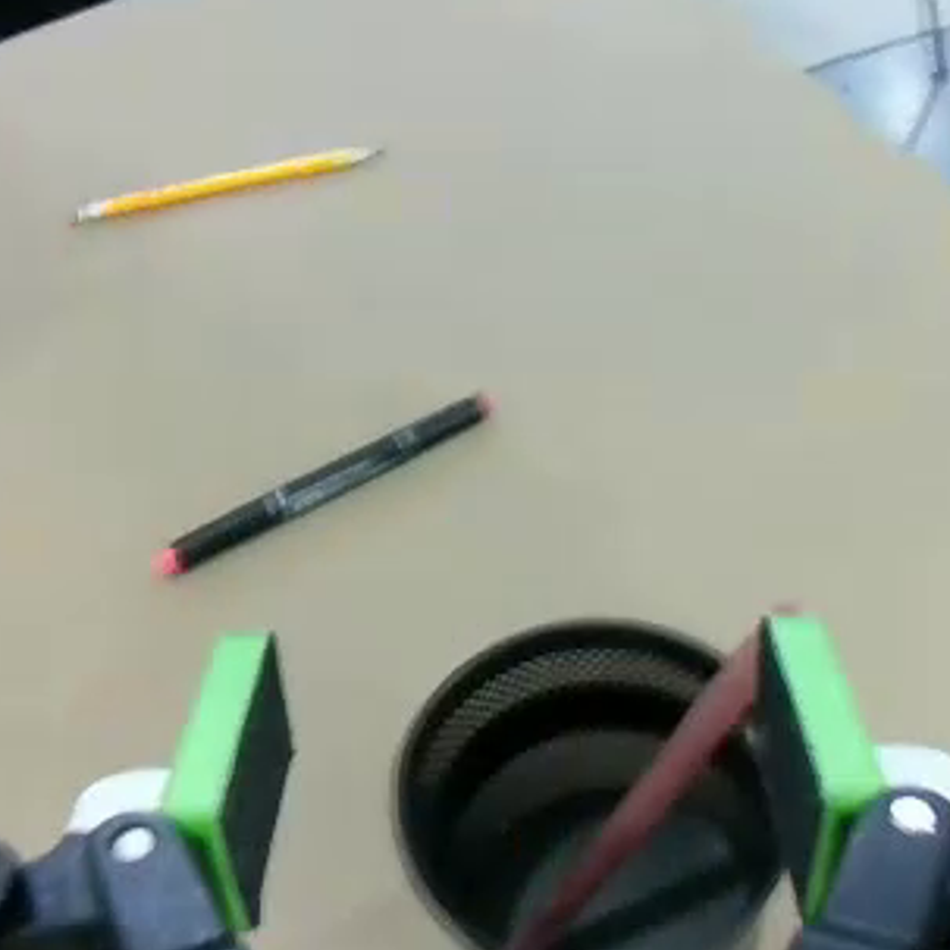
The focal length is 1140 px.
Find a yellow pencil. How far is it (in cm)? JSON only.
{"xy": [318, 164], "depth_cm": 54.9}
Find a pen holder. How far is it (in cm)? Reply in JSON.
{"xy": [525, 747], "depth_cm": 27.9}
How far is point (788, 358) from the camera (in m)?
0.432
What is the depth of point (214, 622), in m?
0.375
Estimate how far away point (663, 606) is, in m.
0.361
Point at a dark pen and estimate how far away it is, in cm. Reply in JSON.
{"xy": [358, 465], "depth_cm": 40.7}
